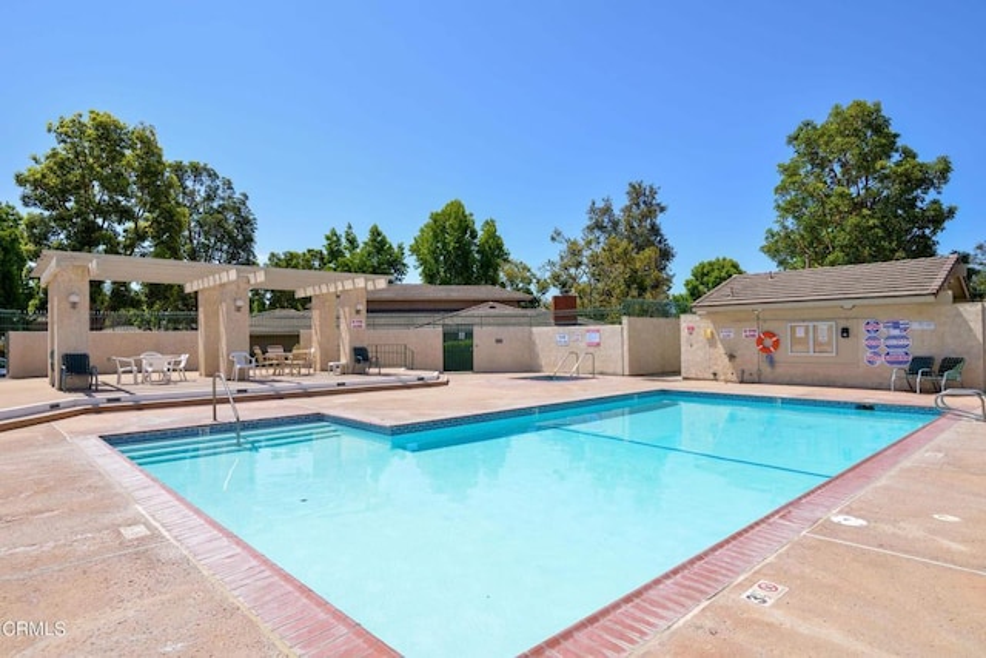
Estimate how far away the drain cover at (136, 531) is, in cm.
414.1
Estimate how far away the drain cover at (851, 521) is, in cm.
428.9
